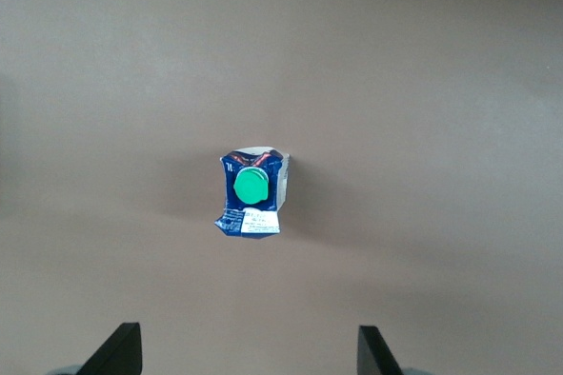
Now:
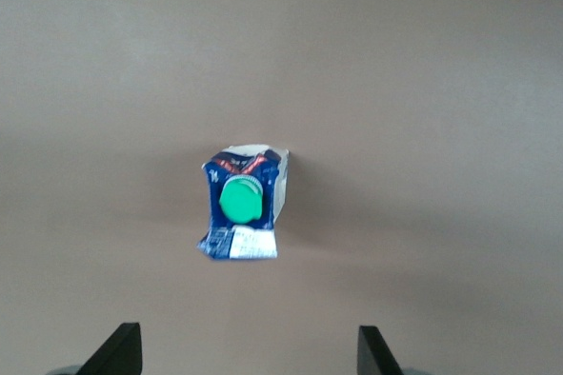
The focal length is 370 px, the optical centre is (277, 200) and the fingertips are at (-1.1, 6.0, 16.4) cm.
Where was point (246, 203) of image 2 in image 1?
[255, 188]
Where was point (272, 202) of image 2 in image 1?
[276, 189]
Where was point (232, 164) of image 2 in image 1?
[243, 159]
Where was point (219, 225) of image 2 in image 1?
[232, 207]
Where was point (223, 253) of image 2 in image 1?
[236, 229]
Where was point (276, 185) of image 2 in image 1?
[279, 180]
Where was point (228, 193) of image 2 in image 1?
[240, 180]
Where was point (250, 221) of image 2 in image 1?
[258, 202]
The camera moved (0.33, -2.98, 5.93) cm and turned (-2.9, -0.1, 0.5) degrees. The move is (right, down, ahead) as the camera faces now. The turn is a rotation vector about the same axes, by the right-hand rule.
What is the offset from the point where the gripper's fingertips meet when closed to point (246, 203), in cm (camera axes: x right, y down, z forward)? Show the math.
In image 1: (255, 188)
Lens distortion: small
With the camera's turn undone = (255, 188) rotated by (2.9, 0.1, -0.5) degrees = (255, 169)
Parallax in y = 169 - 203 = -34 px
Pixels from centre = 169 - 200 = -31 px
Depth = (focal length · move down - pixels from centre · move ahead) / parallax = (370 · (-2.98) - (-31) · 5.93) / (-34) = (-1102.6 - (-183.83)) / (-34) = -918.77 / (-34) = 27.0 cm
Right of the camera = (x - centre x) · depth / focal length = (246 - 277) · 27.0 / 370 = -2.3 cm
Down from the camera = (y - centre y) · depth / focal length = (203 - 200) · 27.0 / 370 = 0.2 cm
Offset = (right, down, depth) - fingertips = (-2.3, 0.2, 27.0) - (-1.1, 6.0, 16.4) = (-1.2, -5.8, 10.6) cm
Between the fingers? no
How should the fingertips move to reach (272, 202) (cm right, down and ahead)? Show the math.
In image 1: (276, 189)
Lens distortion: small
With the camera's turn undone = (276, 189) rotated by (2.9, 0.1, -0.5) degrees = (276, 170)
Parallax in y = 170 - 202 = -32 px
Pixels from centre = 170 - 200 = -30 px
Depth = (focal length · move down - pixels from centre · move ahead) / parallax = (370 · (-2.98) - (-30) · 5.93) / (-32) = (-1102.6 - (-177.9)) / (-32) = -924.7 / (-32) = 28.9 cm
Right of the camera = (x - centre x) · depth / focal length = (272 - 277) · 28.9 / 370 = -0.4 cm
Down from the camera = (y - centre y) · depth / focal length = (202 - 200) · 28.9 / 370 = 0.2 cm
Offset = (right, down, depth) - fingertips = (-0.4, 0.2, 28.9) - (-1.1, 6.0, 16.4) = (0.7, -5.8, 12.5) cm
Between the fingers? no
